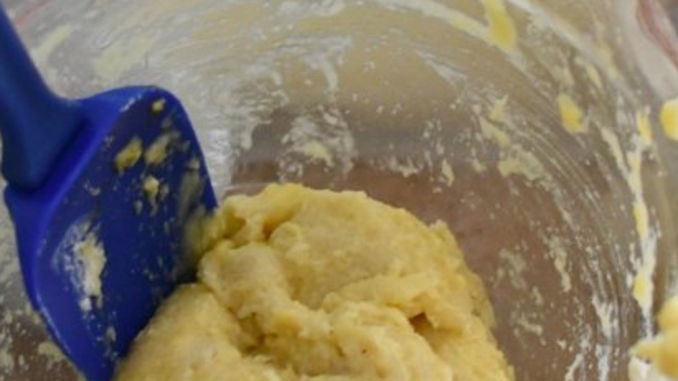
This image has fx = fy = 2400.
The distance between the lens and pixel x=210, y=274 is 24.1 in.
The distance of the spatula head at x=114, y=223 from pixel x=640, y=216 is about 5.1 in.
The distance between the camera and the spatula head comes out to 23.4 in.
From the viewpoint of this photo, pixel x=551, y=33 is 24.2 in away.
